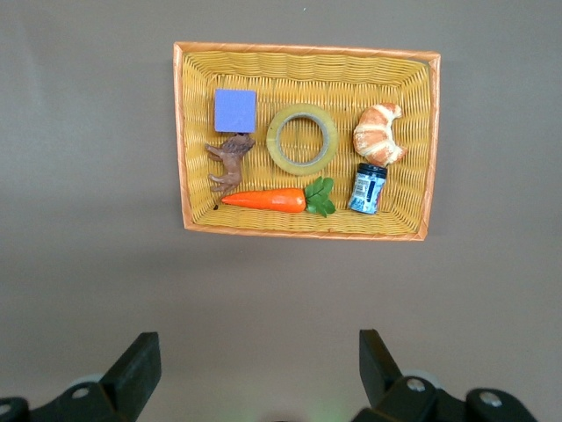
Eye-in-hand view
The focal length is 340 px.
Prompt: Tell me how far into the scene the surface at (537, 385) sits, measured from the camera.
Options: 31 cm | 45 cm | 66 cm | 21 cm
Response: 66 cm

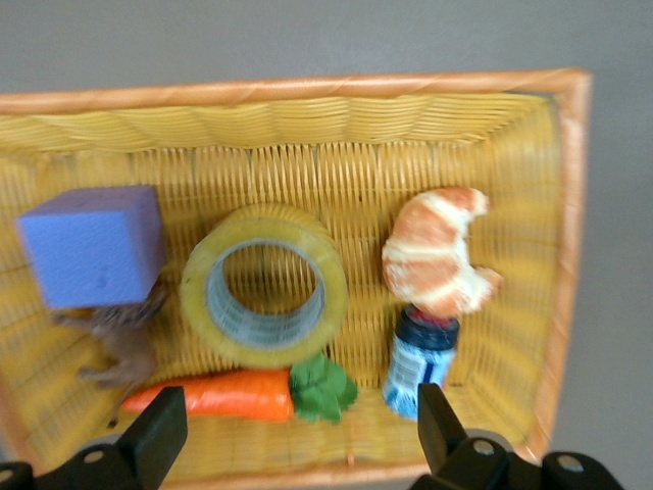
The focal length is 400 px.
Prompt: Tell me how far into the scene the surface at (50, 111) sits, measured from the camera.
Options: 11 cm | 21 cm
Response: 21 cm

